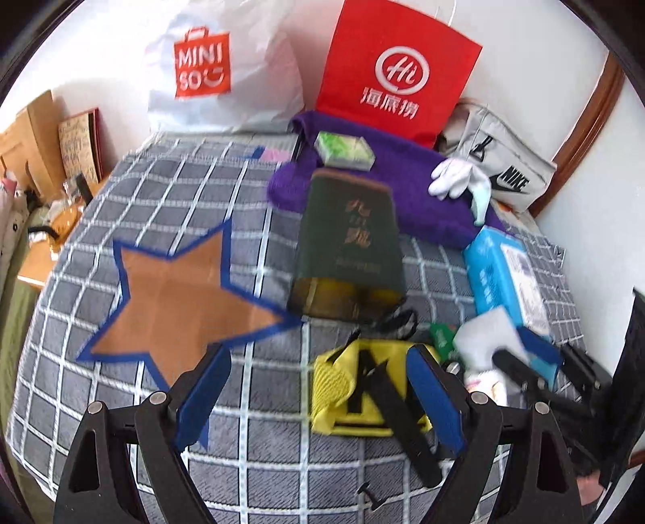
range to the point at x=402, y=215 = 25.3 centimetres
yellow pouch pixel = x=354, y=391
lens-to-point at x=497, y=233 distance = 24.3 centimetres
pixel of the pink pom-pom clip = pink pom-pom clip not visible
